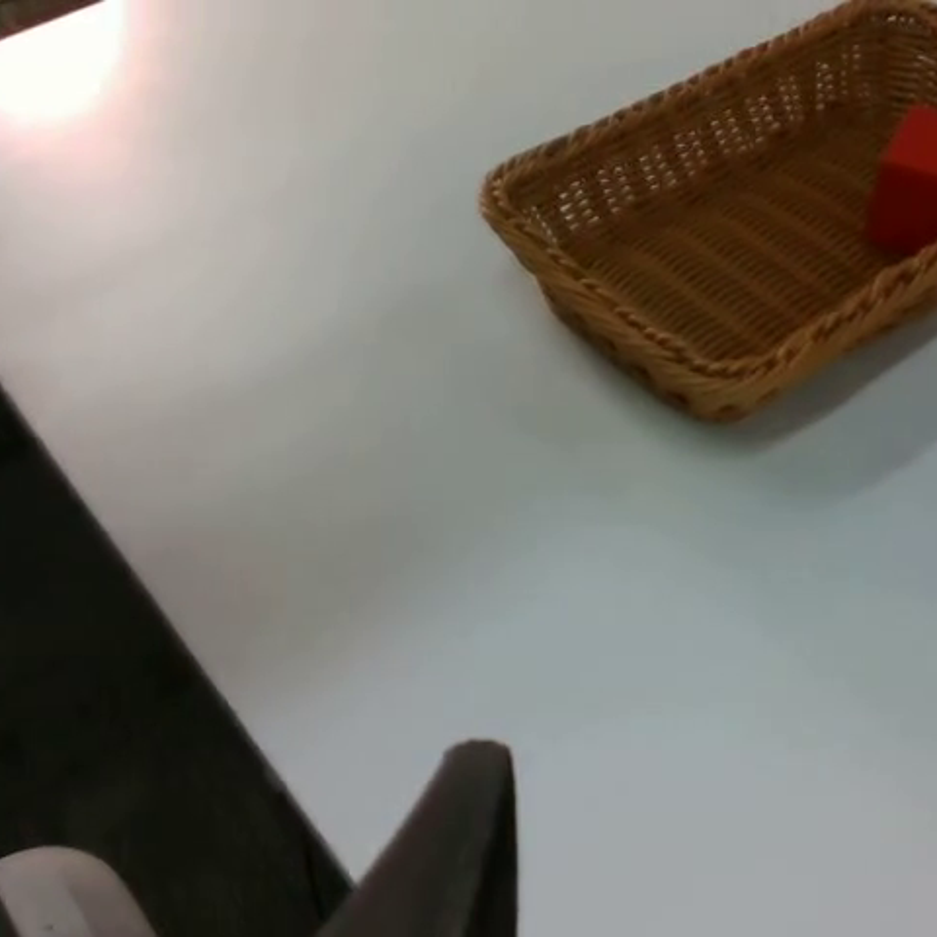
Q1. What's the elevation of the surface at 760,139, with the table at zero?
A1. 0.026 m.

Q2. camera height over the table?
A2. 0.387 m.

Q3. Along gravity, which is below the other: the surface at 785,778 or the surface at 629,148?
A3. The surface at 785,778.

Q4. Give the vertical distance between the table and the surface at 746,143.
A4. 0.027 m.

